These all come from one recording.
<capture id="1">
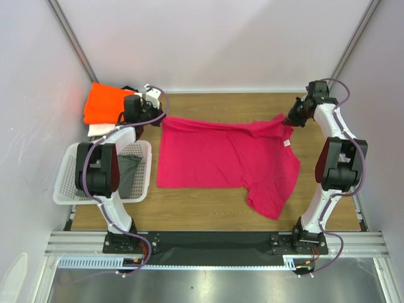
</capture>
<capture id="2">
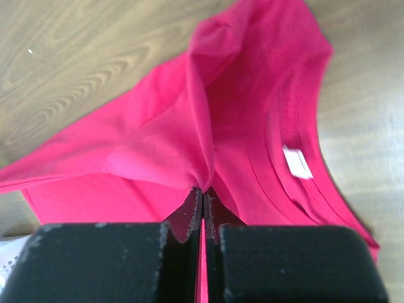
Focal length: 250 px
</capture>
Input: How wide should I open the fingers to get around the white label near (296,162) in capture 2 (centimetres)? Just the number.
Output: 1.7
